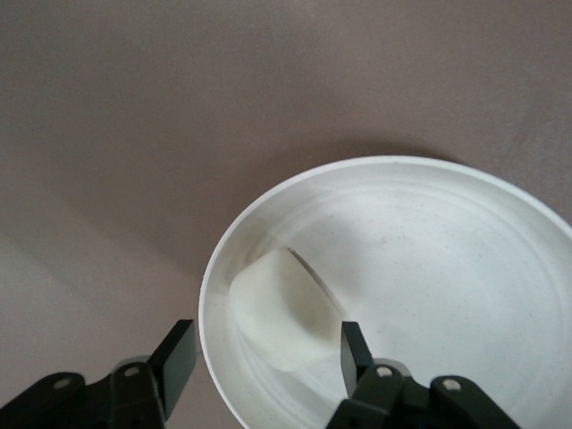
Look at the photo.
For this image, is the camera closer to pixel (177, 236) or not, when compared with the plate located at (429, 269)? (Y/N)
N
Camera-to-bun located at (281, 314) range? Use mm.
Approximately 183 mm
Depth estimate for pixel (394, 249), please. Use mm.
Approximately 173 mm
